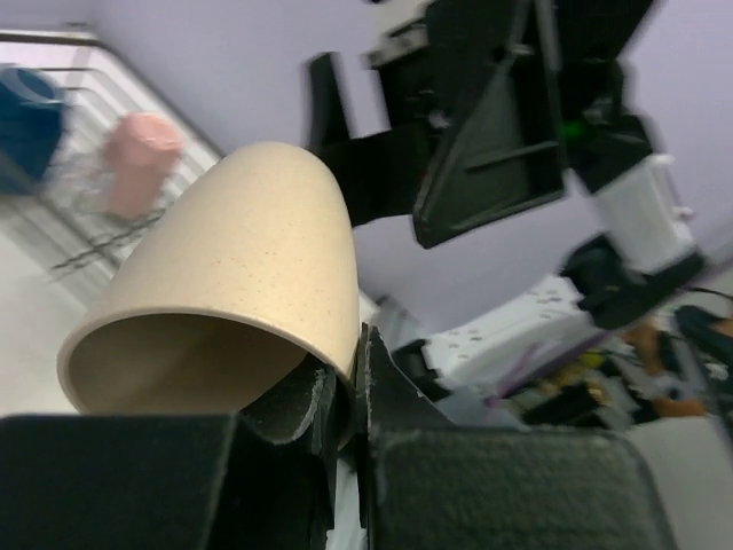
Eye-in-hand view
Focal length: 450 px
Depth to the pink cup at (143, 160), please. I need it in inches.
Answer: 19.4 inches
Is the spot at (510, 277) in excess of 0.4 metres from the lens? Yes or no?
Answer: yes
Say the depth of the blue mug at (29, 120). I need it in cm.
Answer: 40.9 centimetres
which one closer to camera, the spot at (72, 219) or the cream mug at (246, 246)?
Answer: the cream mug at (246, 246)
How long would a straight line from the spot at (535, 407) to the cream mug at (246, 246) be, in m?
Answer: 1.001 metres
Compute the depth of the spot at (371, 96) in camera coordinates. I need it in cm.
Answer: 75.4 centimetres
